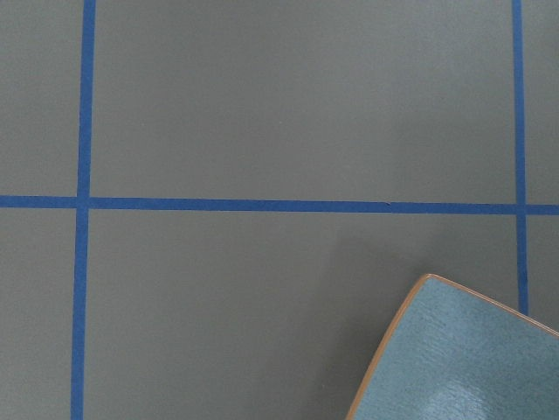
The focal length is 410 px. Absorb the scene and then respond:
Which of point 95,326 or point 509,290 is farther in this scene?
point 509,290

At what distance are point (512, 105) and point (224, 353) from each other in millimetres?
361

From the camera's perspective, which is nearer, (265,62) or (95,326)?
(95,326)

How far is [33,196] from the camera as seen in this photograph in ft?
1.115

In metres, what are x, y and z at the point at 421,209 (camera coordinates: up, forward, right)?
(0.002, 0.381, 0.133)

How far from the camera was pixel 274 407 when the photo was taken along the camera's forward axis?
1.174 feet

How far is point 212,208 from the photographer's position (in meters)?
0.358

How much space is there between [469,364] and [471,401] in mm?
33

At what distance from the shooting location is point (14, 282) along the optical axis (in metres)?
0.336

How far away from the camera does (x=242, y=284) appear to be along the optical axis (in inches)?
14.12

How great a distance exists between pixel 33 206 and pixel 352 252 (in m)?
0.278

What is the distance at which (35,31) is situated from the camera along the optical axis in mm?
345

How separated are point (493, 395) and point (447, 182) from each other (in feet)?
0.624

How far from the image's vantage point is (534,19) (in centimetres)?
40.3

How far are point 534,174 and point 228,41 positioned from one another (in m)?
0.319

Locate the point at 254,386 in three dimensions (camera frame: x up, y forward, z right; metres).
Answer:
(-0.153, 0.356, -0.022)

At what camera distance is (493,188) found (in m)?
0.391

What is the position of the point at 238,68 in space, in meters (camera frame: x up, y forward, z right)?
(0.129, 0.365, -0.037)

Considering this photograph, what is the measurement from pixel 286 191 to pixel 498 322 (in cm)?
20.7

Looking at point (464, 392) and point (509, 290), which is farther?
point (509, 290)

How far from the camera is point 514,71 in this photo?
398 mm
